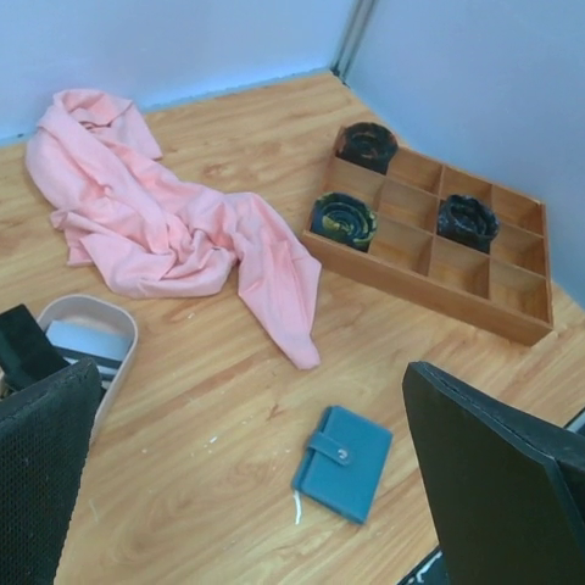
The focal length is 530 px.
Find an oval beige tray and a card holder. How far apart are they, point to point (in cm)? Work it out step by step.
Oval beige tray: at (81, 310), depth: about 57.5 cm
Card holder: at (339, 474), depth: about 53.2 cm
Difference across the image: about 32.1 cm
Depth difference = 57.5 - 53.2 = 4.3 cm
Straight-line distance = sqrt(difference across the image^2 + depth difference^2) = sqrt(32.1^2 + 4.3^2) = 32.4 cm
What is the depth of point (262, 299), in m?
0.643
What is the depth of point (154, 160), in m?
0.752
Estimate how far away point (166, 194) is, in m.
0.686
